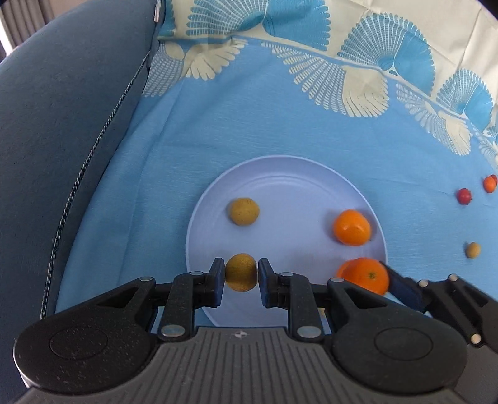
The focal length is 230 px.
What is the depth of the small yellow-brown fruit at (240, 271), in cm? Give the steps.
Actual size ≈ 2.5 cm
Endpoints: (240, 253), (241, 291)
Apparent size = √((241 - 240)² + (291 - 253)²) = 38 px
Depth = focal length × actual size / apparent size = 230 × 2.5 / 38 = 15.1 cm
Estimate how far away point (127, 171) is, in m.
0.223
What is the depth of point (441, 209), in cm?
25.5
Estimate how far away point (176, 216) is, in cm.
21.4
